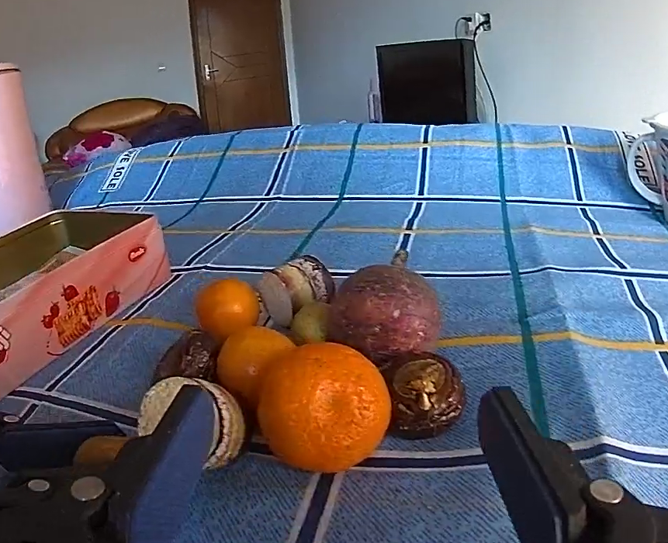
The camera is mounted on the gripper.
So how far away from us is pixel (364, 312) in this picture in centimeters? 20.0 centimeters from the camera.
For the log: distance between pixel (202, 13) and pixel (74, 79) in centimeters? Approximately 134.9 centimeters.
How far from the camera would you say pixel (360, 307) is in centimeters? 20.1 centimeters, roughly.
